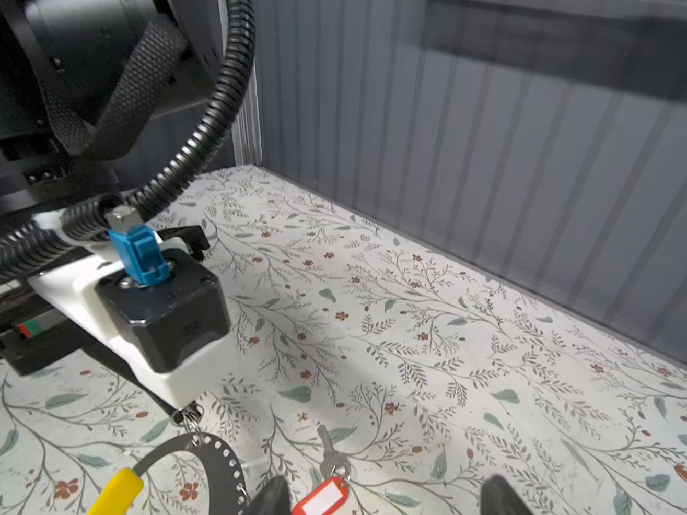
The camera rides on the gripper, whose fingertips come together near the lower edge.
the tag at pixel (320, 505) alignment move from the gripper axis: Left by 0.051 m, down by 0.176 m
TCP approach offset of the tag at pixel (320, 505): 0.116 m
